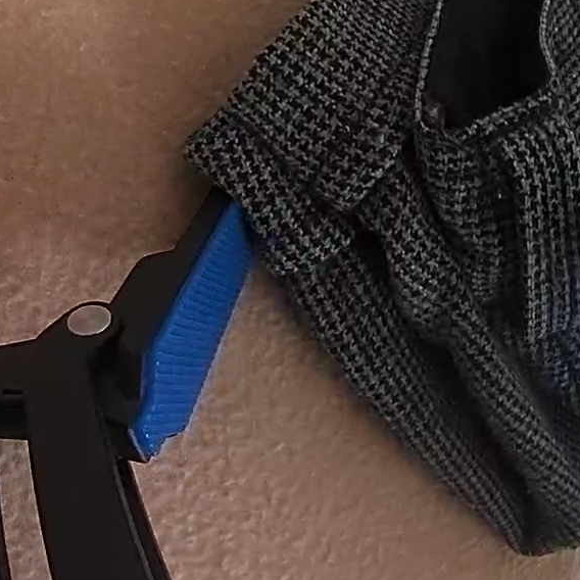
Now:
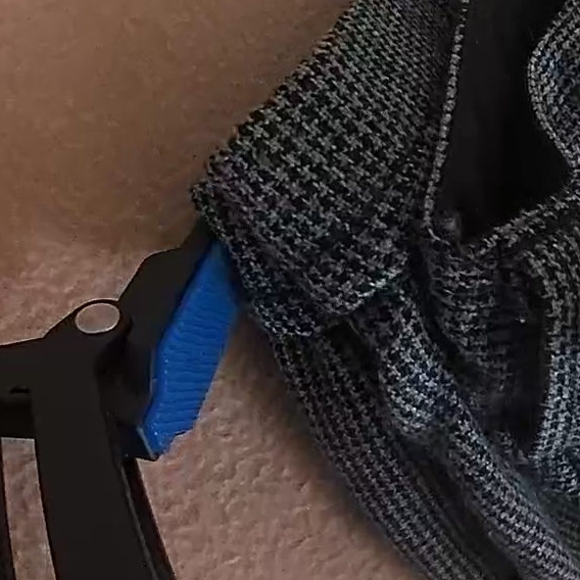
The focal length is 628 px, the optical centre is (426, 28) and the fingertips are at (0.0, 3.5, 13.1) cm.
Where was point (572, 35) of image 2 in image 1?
out of view
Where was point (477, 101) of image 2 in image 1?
[462, 37]
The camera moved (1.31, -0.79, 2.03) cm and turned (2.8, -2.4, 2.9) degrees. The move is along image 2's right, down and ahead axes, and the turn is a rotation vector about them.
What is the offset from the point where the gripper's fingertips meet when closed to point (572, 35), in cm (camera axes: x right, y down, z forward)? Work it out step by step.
Match in image 1: out of view, so can't triangulate
Estimated depth ~ 14.1 cm
Right of the camera = (x - centre x) * depth / focal length = (572 - 426) * 14.1 / 628 = 3.3 cm
Down from the camera = (y - centre y) * depth / focal length = (35 - 28) * 14.1 / 628 = 0.2 cm
Offset = (right, down, depth) - fingertips = (3.3, 0.2, 14.1) - (0.0, 3.5, 13.1) = (3.3, -3.3, 1.0) cm
Would closing now pinch that exact spot? no
